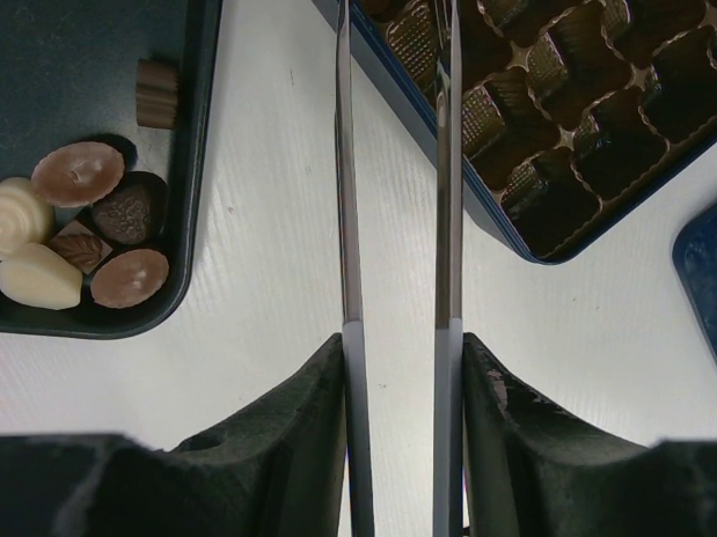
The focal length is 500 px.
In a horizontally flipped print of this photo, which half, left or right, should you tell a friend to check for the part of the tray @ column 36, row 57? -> right
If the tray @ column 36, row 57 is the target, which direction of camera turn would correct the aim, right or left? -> left
